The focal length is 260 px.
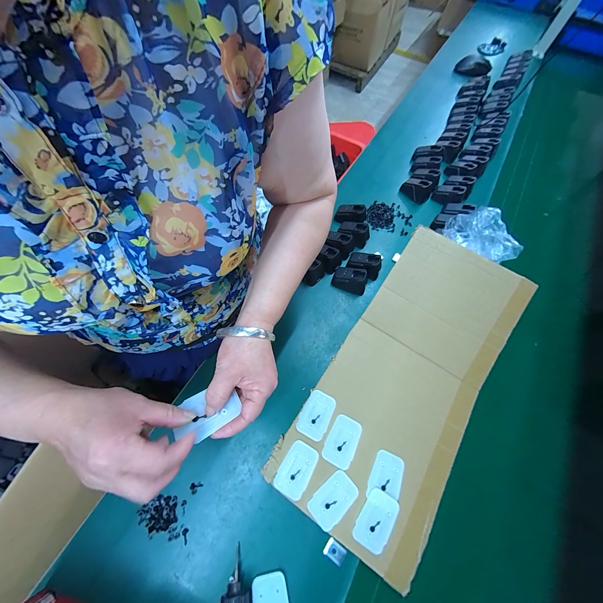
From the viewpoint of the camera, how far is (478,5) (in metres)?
1.090

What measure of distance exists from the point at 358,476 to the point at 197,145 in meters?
0.445

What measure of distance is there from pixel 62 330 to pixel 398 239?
0.582 metres

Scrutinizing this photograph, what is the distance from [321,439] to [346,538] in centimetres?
12.3

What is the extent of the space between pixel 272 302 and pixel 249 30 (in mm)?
206

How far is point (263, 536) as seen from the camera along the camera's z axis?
1.159ft

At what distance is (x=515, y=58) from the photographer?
0.889 metres

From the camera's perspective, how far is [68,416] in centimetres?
20.5

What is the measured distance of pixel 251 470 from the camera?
0.386 m

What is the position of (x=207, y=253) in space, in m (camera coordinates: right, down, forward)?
(-0.082, -0.042, 0.222)

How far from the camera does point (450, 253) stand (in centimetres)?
48.9

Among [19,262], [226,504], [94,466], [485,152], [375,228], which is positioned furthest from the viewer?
[485,152]

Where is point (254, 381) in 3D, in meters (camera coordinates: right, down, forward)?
(-0.047, 0.079, 0.254)

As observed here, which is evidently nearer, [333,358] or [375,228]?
[333,358]

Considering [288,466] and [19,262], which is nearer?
[19,262]

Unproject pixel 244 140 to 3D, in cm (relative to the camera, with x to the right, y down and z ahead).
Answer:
(-4.1, -11.5, 18.3)

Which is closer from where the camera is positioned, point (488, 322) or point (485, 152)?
point (488, 322)

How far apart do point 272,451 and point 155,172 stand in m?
0.389

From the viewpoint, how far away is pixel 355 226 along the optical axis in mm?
547

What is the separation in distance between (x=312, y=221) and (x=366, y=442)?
1.115ft

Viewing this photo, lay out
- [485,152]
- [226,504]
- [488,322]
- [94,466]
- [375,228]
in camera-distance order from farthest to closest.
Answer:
[485,152]
[375,228]
[488,322]
[226,504]
[94,466]

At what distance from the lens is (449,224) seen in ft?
1.647

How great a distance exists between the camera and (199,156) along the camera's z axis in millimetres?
179
